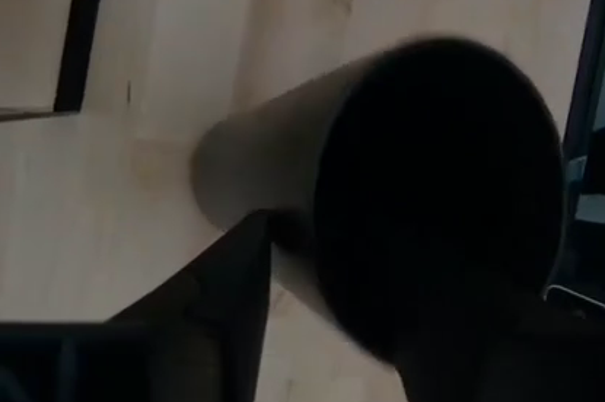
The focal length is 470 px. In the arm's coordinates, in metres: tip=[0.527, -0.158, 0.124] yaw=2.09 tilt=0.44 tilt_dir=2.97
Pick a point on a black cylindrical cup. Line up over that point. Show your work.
Black cylindrical cup: pixel (397, 130)
Where the gripper would land: (230, 192)
Gap right in the image ≈ 0.035 m
Gap up in the image ≈ 0.026 m
Image right, in the arm's axes = (cos(yaw), sin(yaw)) = (cos(2.09), sin(2.09)) = (-0.496, 0.868)
Image up, in the arm's axes = (-sin(yaw), cos(yaw)) = (-0.868, -0.496)
Move = gap right · image right + gap up · image up = 0.035 · (-0.496, 0.868) + 0.026 · (-0.868, -0.496) = (-0.040, 0.017) m
Target = tip + move = (0.527, -0.158) + (-0.040, 0.017) = (0.487, -0.141) m
Length of the move = √((-0.040)² + 0.017²) = 0.043 m
Lined up before the move (within 0.02 m)? 0.043 ≥ 0.02, so no
